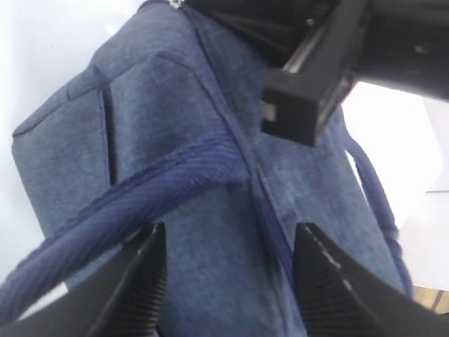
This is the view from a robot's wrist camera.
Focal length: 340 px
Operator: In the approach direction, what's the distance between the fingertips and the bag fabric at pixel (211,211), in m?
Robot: The bag fabric at pixel (211,211) is 0.011 m ahead.
